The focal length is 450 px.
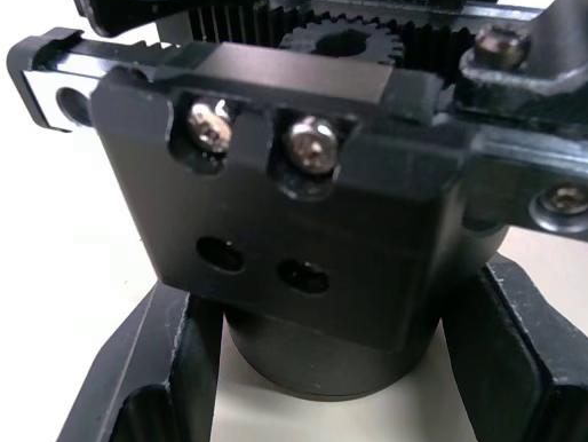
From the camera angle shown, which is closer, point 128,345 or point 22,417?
point 128,345

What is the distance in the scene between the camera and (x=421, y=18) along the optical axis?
0.062 meters

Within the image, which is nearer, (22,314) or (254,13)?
(254,13)

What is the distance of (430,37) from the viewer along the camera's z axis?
0.201ft

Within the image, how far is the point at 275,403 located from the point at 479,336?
0.138 feet

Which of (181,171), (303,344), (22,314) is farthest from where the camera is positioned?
(22,314)

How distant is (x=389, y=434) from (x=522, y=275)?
0.039 meters

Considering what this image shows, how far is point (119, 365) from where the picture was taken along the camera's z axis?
61 mm

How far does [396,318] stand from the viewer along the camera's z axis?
0.054m

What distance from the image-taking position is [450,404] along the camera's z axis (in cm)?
8.6

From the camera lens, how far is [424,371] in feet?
0.297

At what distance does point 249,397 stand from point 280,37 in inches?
2.64

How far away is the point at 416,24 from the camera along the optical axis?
61mm

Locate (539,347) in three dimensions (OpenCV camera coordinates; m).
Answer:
(0.033, 0.017, 0.059)

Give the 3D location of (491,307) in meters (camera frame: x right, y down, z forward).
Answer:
(0.029, 0.013, 0.066)

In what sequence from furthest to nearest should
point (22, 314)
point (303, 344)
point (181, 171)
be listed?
point (22, 314), point (303, 344), point (181, 171)

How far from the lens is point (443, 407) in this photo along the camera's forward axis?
8.6cm

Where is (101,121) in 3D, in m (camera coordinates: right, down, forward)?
(-0.022, -0.011, 0.052)

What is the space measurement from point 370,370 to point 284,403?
0.022 meters

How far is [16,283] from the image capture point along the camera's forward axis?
0.352ft

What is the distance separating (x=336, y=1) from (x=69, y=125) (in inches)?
1.75

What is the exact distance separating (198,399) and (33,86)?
52mm
